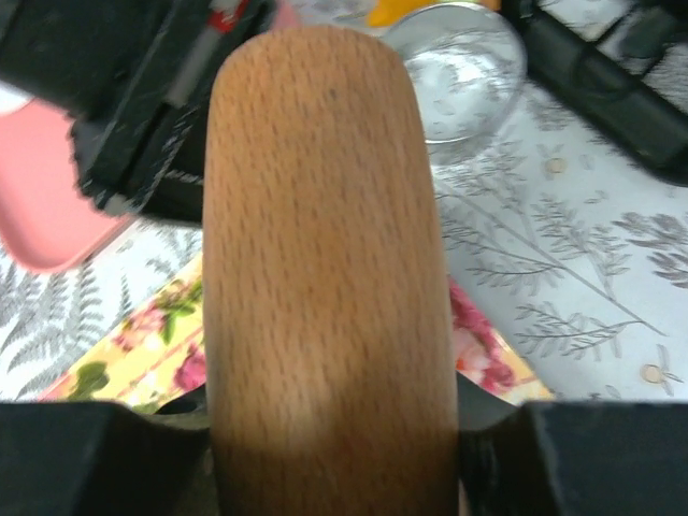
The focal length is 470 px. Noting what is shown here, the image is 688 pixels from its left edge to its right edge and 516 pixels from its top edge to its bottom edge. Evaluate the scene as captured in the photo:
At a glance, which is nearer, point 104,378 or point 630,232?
point 630,232

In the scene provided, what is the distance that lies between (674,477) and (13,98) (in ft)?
1.239

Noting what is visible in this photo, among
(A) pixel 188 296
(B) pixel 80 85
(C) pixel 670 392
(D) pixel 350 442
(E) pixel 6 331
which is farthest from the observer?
(E) pixel 6 331

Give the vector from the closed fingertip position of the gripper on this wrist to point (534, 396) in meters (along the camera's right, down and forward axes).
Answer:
(0.092, 0.046, 0.070)

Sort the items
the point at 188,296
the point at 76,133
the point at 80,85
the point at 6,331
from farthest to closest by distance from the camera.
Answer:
the point at 6,331 → the point at 188,296 → the point at 76,133 → the point at 80,85

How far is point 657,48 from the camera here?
204 mm

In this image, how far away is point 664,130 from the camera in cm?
20.3

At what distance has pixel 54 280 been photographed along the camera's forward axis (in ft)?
0.930

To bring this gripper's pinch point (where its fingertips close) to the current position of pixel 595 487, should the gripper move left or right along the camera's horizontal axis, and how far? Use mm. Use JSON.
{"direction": "right", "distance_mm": 18}

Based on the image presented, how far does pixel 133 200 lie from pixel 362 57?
0.457ft

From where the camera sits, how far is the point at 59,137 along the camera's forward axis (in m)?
0.292

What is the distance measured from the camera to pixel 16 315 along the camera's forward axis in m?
0.286

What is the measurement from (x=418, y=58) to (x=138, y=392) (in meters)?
0.240

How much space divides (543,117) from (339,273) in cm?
22.0

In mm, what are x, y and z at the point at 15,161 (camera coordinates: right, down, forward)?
(-211, -62, 296)

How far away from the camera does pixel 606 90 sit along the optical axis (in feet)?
0.691

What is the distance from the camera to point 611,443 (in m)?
0.032

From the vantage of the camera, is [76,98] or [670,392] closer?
[76,98]

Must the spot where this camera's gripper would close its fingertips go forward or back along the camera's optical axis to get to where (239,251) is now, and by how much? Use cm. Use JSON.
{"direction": "back", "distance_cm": 9.2}

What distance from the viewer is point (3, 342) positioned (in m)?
0.285

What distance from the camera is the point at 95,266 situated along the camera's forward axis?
0.279 metres

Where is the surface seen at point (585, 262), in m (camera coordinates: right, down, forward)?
(0.116, 0.002, 0.223)

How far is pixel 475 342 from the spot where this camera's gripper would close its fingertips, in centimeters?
10.6

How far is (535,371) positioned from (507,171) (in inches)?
3.93

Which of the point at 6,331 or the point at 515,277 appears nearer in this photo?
the point at 515,277

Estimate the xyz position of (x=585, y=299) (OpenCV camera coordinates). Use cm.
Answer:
(11.5, 2.0, 22.1)
